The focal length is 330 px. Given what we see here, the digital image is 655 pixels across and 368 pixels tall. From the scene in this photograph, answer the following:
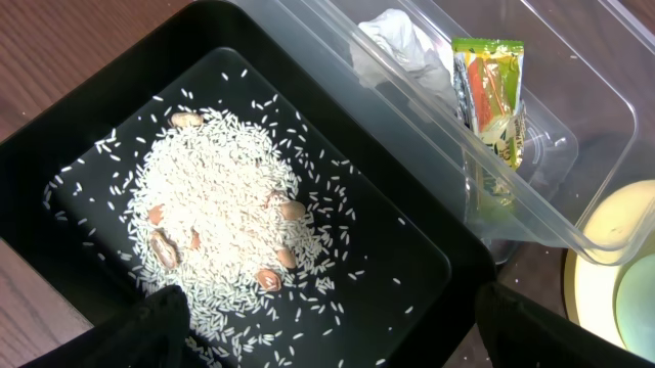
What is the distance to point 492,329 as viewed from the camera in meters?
0.087

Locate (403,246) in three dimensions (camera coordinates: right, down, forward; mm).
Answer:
(54, 46, 246)

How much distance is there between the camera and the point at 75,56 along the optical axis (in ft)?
0.765

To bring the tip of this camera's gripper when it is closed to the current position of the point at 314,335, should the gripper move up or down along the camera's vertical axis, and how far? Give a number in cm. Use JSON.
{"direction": "down", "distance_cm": 6.9}

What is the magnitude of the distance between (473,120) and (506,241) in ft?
0.320

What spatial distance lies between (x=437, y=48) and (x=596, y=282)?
22.5 centimetres

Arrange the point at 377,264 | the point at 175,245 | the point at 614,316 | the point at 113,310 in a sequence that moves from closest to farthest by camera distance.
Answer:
the point at 113,310, the point at 175,245, the point at 377,264, the point at 614,316

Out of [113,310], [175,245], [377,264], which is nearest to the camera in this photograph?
[113,310]

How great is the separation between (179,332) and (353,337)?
164 mm

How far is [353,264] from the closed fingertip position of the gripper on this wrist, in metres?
0.145

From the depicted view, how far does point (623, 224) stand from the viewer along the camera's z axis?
0.904ft

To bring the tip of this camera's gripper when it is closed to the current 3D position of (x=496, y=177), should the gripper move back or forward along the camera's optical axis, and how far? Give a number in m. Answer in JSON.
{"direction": "forward", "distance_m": 0.064}

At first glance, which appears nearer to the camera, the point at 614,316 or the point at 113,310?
the point at 113,310

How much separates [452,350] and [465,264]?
0.061 m

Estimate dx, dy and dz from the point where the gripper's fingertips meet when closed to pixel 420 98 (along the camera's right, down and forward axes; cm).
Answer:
(4.3, -7.4, 6.1)

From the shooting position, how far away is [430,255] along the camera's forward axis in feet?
0.815

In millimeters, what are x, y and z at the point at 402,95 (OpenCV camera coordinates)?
(36, -44, 165)

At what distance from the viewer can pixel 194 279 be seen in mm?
218

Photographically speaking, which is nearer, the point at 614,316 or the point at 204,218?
the point at 204,218

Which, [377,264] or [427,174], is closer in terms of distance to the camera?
[427,174]

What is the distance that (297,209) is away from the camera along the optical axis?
0.236 metres

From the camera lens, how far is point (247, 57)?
24.7cm

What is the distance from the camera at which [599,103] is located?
303 millimetres

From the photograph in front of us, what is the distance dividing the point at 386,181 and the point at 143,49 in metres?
0.179

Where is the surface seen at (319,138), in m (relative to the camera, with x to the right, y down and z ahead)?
(-0.008, -0.035, 0.249)

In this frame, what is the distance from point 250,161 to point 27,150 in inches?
4.99

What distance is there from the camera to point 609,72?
311 mm
